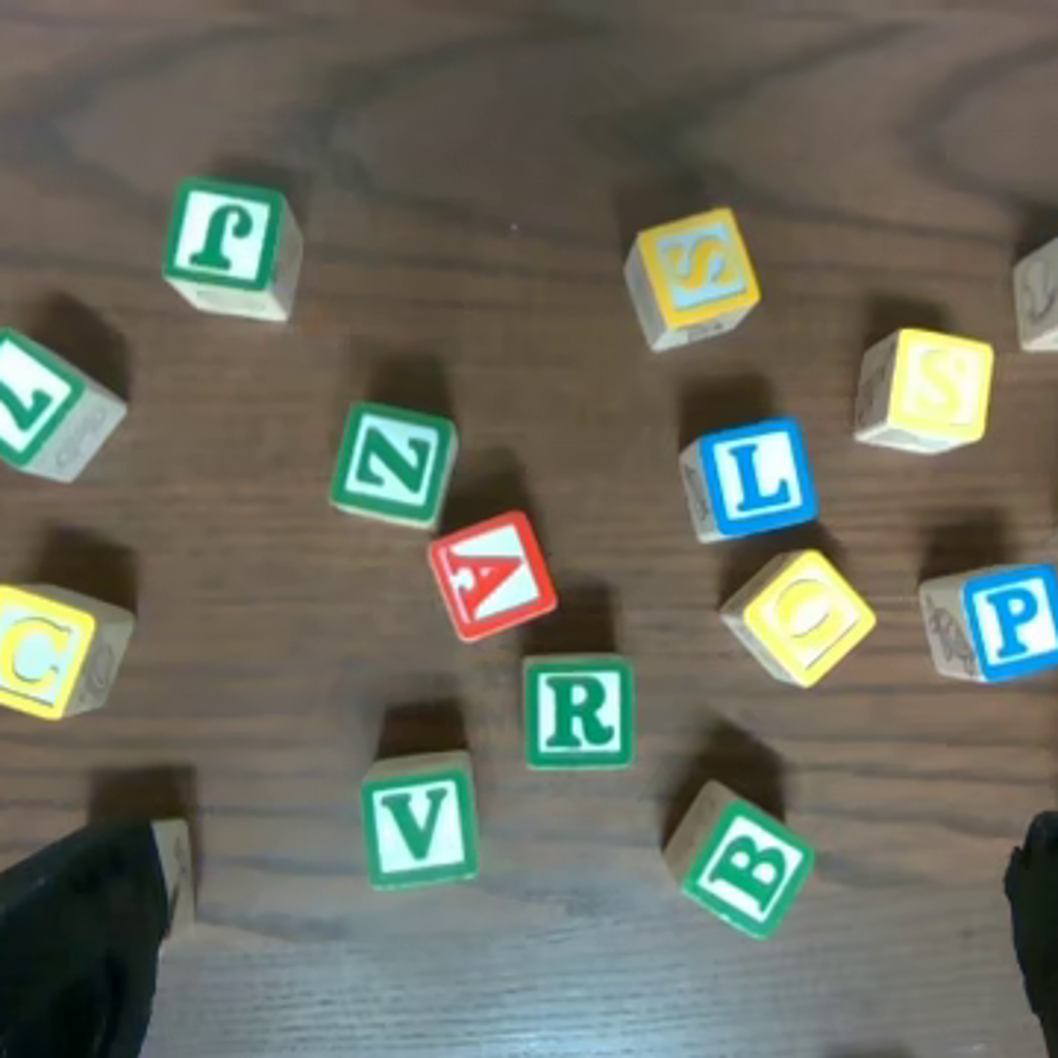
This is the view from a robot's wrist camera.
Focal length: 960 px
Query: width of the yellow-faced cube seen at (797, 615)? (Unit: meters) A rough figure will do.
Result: 0.03 meters.
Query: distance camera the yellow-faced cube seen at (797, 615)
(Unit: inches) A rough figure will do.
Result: 11 inches.
